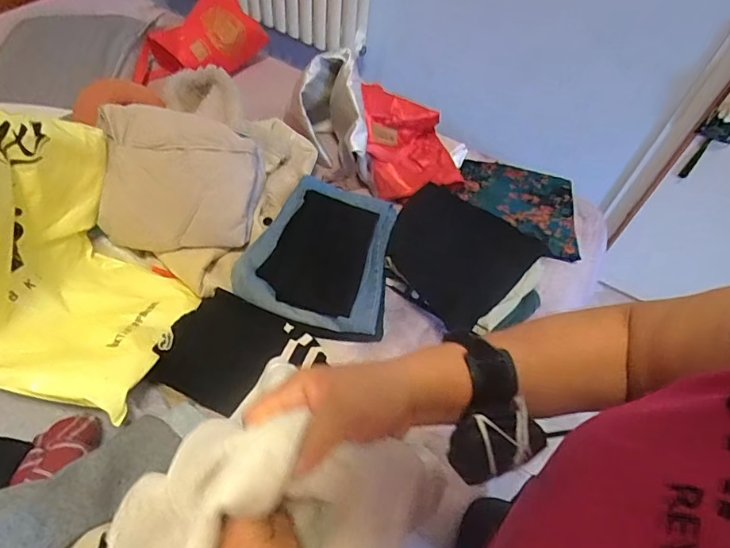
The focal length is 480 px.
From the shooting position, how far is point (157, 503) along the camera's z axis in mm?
362

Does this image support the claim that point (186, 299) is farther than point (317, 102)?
No

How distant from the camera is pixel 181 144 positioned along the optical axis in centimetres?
92.7

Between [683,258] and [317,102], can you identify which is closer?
[317,102]

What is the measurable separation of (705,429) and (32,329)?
2.953 ft

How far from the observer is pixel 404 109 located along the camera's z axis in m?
1.189

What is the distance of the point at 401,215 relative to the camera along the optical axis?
1.031 meters

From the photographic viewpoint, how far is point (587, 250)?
120.3cm

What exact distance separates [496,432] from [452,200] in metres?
0.816

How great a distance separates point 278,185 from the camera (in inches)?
43.35

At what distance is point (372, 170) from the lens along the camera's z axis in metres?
1.169

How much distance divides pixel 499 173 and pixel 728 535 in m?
1.141

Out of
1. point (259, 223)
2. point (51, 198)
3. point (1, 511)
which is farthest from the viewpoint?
point (259, 223)

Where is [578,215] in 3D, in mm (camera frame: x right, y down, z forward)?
(533, -146, 1202)

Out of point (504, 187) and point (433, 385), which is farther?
point (504, 187)

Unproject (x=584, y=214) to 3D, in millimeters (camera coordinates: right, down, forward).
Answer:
(553, -151, 1216)

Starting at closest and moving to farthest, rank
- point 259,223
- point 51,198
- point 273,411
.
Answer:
1. point 273,411
2. point 51,198
3. point 259,223

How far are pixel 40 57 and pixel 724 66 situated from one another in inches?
69.80

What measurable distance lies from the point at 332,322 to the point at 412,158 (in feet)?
1.639

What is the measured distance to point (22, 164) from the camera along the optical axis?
0.756m

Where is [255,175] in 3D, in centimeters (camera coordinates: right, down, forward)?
(-23.3, -21.1, 102.4)

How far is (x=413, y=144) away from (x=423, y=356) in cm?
97.2

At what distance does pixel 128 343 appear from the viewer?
2.549ft
